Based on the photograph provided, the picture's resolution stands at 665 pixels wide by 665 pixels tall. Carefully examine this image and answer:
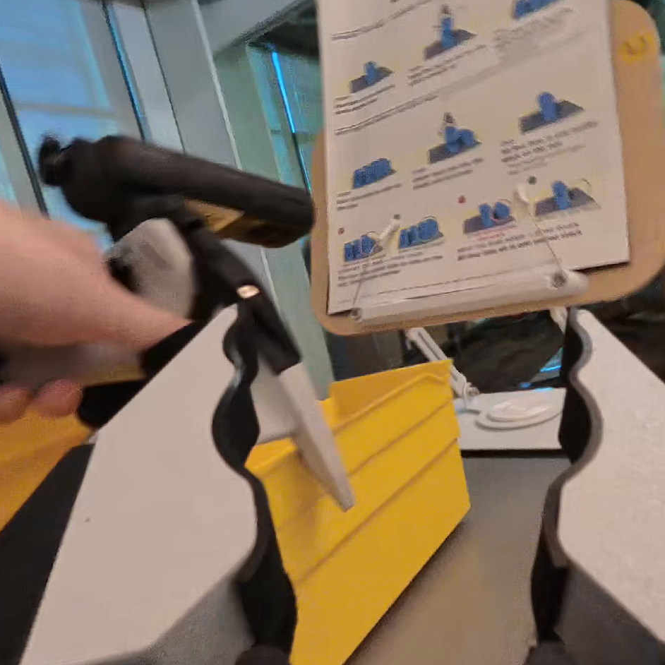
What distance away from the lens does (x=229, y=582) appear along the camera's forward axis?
0.070 meters

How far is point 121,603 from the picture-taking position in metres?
0.069

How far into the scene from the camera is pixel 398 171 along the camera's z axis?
20.87 inches

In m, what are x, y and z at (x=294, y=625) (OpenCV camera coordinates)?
(-0.012, 0.119, 0.231)

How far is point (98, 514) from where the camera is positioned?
0.082 m

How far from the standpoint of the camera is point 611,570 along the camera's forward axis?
0.064m

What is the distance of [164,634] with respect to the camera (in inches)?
2.58

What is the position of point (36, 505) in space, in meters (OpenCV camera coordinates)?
(-0.039, 0.024, 0.085)

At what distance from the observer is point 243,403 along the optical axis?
0.107 m

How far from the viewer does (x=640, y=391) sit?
9.1 centimetres

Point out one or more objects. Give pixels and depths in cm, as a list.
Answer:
- yellow bins (377, 493): 28.5 cm
- instruction sheet (465, 52): 49.5 cm

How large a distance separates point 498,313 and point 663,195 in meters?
0.149

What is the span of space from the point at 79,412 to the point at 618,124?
1.296 feet
